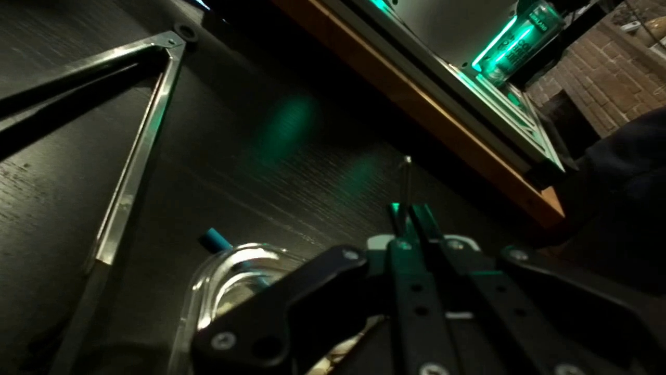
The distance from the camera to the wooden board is 21 inches.
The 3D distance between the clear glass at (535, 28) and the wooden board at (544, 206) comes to 10 inches.
